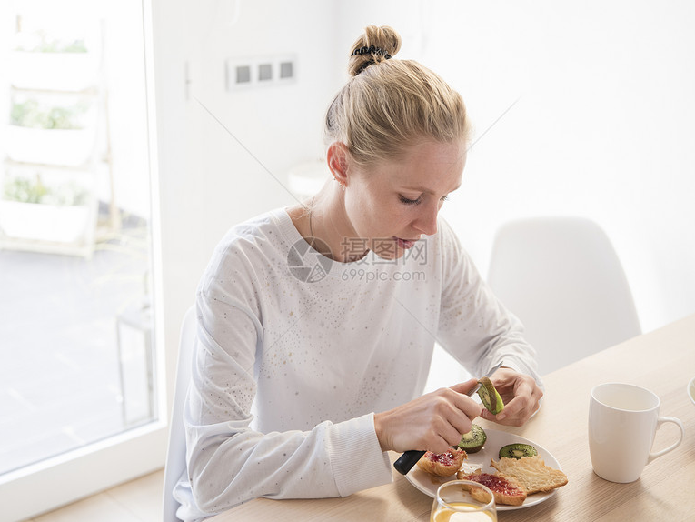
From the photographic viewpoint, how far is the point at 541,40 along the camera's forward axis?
6.70ft

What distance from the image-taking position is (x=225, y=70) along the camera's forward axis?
7.38ft

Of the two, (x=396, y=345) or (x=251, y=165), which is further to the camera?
(x=251, y=165)

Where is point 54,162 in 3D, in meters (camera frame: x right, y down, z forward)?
(-0.78, -0.26, 2.02)

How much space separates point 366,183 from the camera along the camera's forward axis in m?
1.13

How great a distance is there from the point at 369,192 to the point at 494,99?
1.19 m

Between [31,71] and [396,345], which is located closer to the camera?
[396,345]

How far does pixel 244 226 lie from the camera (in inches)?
47.2

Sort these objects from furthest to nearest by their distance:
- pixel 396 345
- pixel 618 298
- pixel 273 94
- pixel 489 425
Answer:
pixel 273 94 → pixel 618 298 → pixel 396 345 → pixel 489 425

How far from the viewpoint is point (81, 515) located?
6.86 feet

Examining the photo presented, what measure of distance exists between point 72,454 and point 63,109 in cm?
96

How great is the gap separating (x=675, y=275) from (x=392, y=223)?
1101mm

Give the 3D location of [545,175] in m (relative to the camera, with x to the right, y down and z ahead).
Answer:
(0.55, -0.24, 2.13)

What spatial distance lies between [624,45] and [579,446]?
122 centimetres

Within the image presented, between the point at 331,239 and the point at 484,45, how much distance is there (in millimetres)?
1181

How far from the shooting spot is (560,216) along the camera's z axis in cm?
175

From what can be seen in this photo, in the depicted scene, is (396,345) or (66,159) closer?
(396,345)

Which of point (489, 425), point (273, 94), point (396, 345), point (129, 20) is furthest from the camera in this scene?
point (273, 94)

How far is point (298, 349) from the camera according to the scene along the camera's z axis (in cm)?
121

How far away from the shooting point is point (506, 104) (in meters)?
2.16

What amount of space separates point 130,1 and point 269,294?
4.02ft

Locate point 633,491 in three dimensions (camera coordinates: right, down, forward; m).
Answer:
(0.36, 0.29, 0.95)

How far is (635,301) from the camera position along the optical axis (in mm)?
2017
